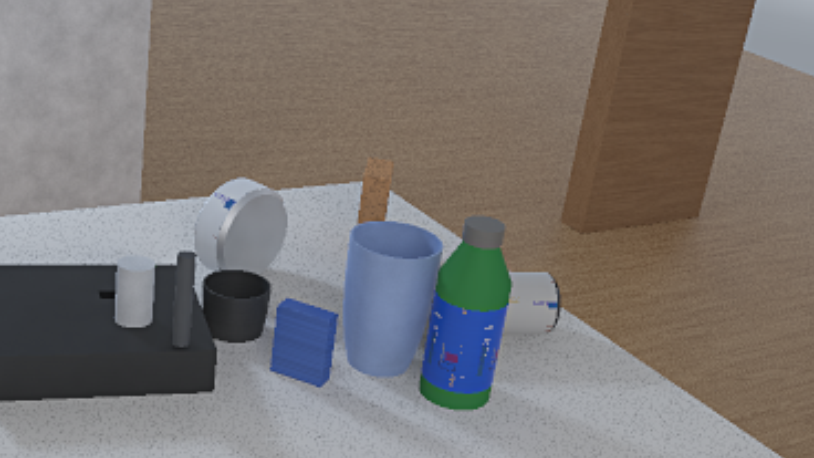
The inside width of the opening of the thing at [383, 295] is 2.6 inches.
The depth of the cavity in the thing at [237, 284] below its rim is 1.4 inches.
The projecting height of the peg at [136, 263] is 1.8 inches.
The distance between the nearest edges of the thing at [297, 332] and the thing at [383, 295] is 0.7 inches.
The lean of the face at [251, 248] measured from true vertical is 0 deg.
